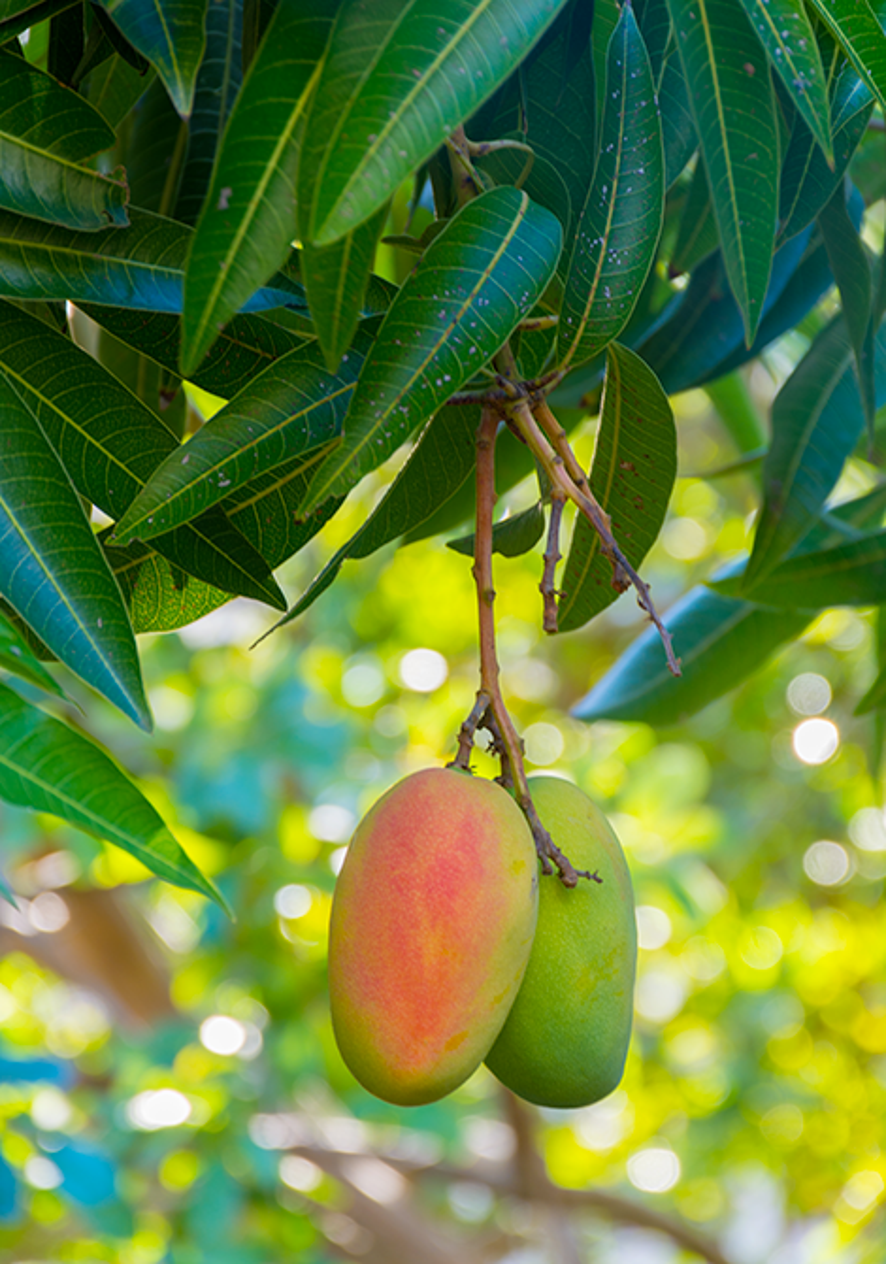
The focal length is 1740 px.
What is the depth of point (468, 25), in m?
0.536
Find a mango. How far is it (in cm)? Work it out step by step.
Position in the image: (574, 966)
Endpoints: (562, 1106), (589, 800)
Apparent span = sqrt((589 - 562)**2 + (1106 - 800)**2) = 307 px
Actual span ~ 11.5 cm
Depth = focal length * actual span / apparent span = 1740 * 11.5 / 307 = 65.2 cm
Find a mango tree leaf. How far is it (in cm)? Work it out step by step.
Position in the image: (443, 327)
Endpoints: (311, 508), (534, 206)
Apparent span = sqrt((534 - 311)**2 + (508 - 206)**2) = 375 px
Actual span ~ 12.5 cm
Depth = focal length * actual span / apparent span = 1740 * 12.5 / 375 = 58.0 cm
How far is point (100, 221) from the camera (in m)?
0.590
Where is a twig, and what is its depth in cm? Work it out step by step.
Position in the image: (492, 657)
Endpoints: (485, 412), (545, 872)
Apparent span = sqrt((545 - 485)**2 + (872 - 412)**2) = 464 px
Actual span ~ 17.0 cm
Depth = focal length * actual span / apparent span = 1740 * 17.0 / 464 = 63.8 cm
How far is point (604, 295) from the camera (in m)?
0.639
